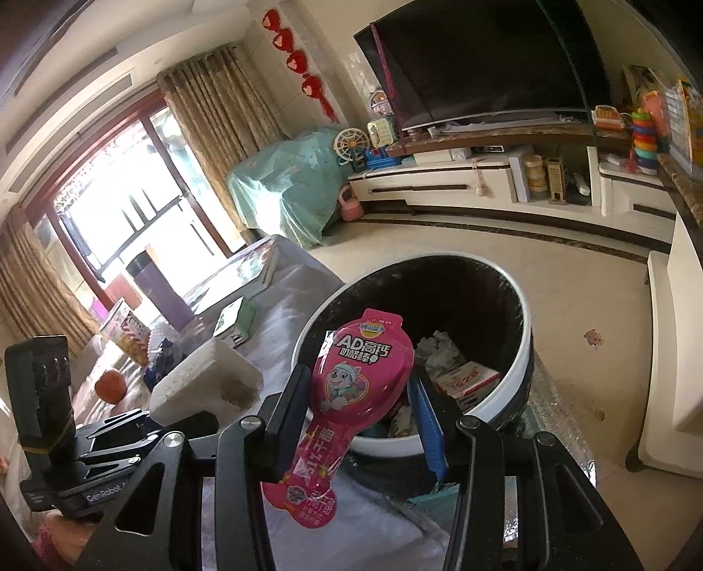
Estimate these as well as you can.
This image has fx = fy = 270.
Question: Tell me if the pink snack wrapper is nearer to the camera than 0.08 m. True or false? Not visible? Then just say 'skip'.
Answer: False.

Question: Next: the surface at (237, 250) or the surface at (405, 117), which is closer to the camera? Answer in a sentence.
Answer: The surface at (405, 117) is closer.

